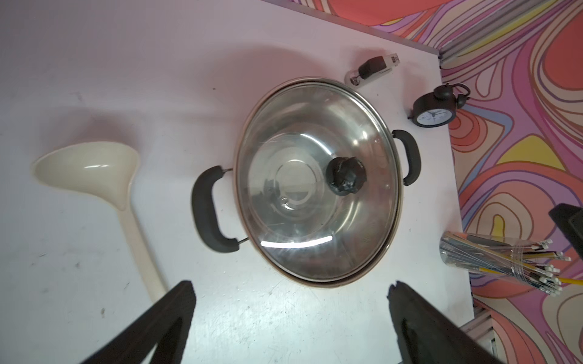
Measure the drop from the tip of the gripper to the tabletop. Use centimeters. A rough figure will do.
The tips are 25 cm up.
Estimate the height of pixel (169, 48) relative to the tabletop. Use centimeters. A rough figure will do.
Its height is 0 cm.
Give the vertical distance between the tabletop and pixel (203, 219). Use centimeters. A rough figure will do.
It's 12 cm up.
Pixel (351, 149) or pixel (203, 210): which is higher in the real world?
It's pixel (203, 210).
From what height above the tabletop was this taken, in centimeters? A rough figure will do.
The camera is at 34 cm.
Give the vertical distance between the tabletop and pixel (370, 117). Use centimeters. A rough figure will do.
Its height is 11 cm.
